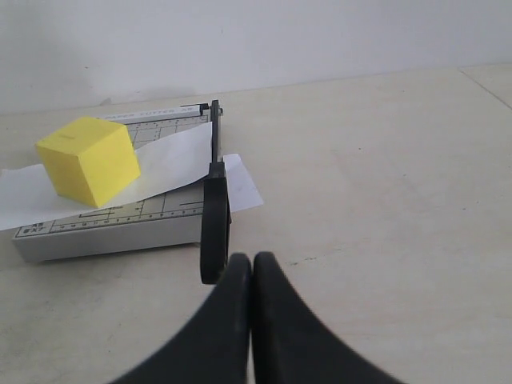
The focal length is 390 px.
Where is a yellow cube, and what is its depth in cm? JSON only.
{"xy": [89, 160], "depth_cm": 36.1}
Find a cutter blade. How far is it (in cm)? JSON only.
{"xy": [214, 217], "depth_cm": 30.3}
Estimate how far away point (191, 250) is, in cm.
37.8
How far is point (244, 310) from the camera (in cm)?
8.7
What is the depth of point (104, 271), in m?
0.367
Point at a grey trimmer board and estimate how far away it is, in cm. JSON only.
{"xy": [105, 232], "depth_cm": 36.2}
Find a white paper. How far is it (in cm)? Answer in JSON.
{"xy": [172, 160], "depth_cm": 43.7}
